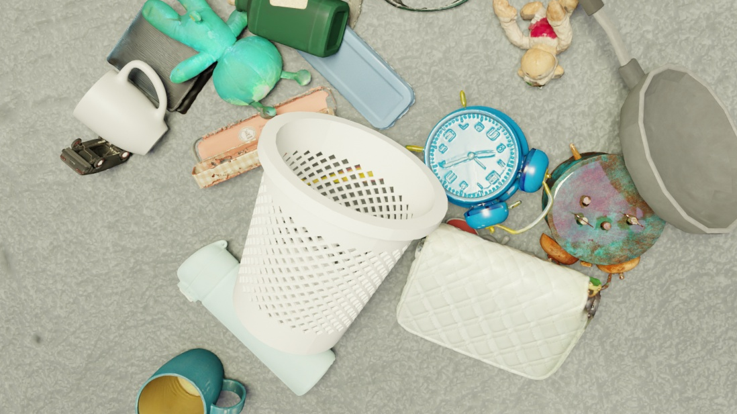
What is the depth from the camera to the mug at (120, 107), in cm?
71.7
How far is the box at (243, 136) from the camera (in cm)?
72.4
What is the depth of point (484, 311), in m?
0.645
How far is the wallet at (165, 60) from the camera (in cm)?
73.7
